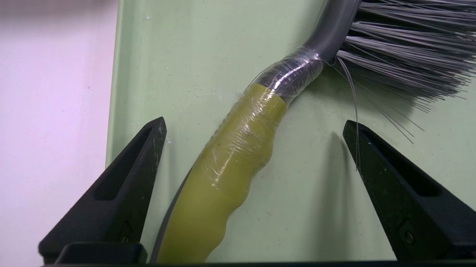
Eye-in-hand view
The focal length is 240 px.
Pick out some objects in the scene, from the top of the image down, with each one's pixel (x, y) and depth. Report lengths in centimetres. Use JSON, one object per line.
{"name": "brush with yellow handle", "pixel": [420, 49], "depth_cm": 10.8}
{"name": "light green tray", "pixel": [186, 63], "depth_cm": 14.5}

